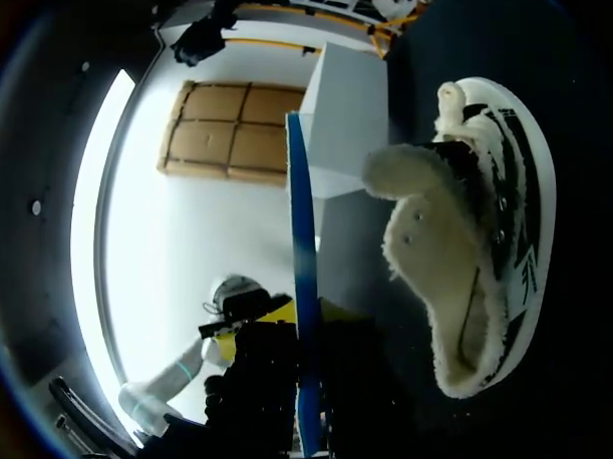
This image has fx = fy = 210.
Tell me the distance from the viewpoint to pixel (x=236, y=72). Answer in feet.

approximately 4.7 feet

What is the distance between the camera and pixel (x=217, y=185)? Answer in feet.

approximately 4.8 feet

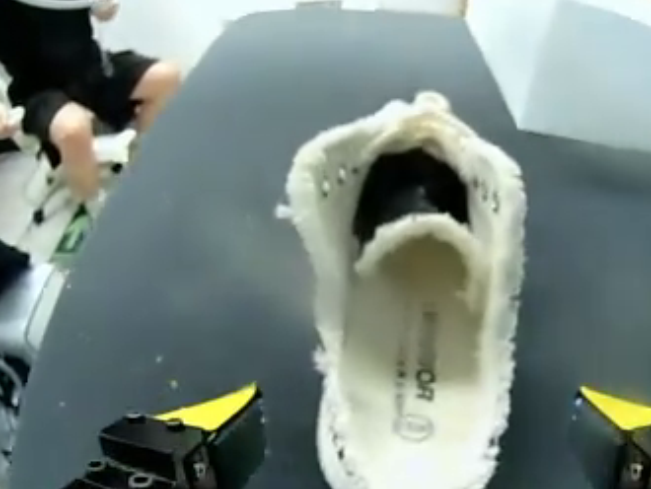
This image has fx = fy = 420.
Tell me the distance from the viewpoint to pixel (x=192, y=363). Answer in feet.

approximately 0.7 feet

What is the distance between the camera and pixel (x=320, y=470)? Answer in feet.

approximately 0.6 feet

